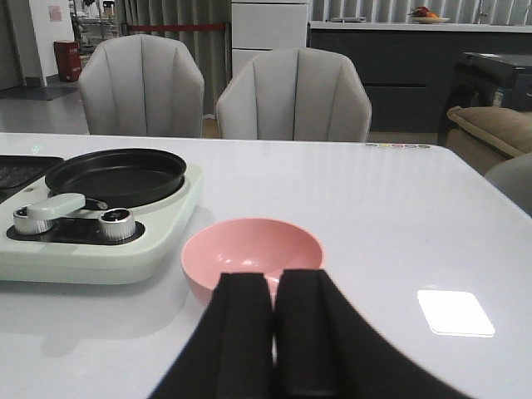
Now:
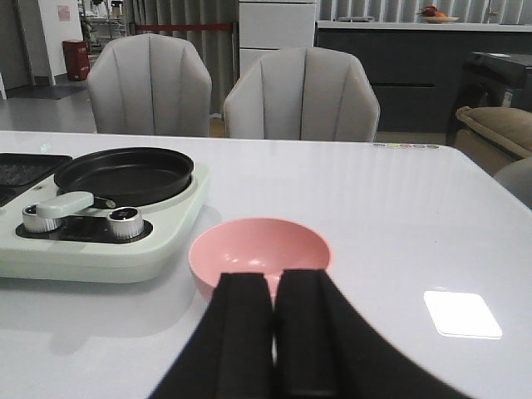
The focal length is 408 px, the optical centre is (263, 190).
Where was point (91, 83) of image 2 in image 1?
[82, 84]
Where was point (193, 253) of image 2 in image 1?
[185, 254]
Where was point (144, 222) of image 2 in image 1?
[136, 223]
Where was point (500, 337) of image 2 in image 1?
[493, 336]
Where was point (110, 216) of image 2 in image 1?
[101, 218]
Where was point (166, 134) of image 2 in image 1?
[159, 135]
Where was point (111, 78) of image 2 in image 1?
[103, 79]
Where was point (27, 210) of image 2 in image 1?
[17, 212]
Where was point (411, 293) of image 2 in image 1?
[403, 292]
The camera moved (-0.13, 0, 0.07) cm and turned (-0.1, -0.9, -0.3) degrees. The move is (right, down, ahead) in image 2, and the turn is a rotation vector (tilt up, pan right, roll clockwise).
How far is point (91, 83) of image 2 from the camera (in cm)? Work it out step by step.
Match in image 1: (82, 84)
Lens distortion: small
With the camera's turn undone = (82, 84) rotated by (0.1, 0.9, 0.3) degrees = (90, 83)
Shift in x = 90 − 91 = -1 px, too small to triangulate
Depth by eye ≈ 159.9 cm
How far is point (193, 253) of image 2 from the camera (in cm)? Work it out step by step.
Match in image 1: (185, 254)
Lens distortion: small
With the camera's turn undone = (185, 254) rotated by (0.1, 0.9, 0.3) degrees = (191, 253)
Shift in x = 191 − 193 = -2 px, too small to triangulate
Depth by eye ≈ 36.9 cm
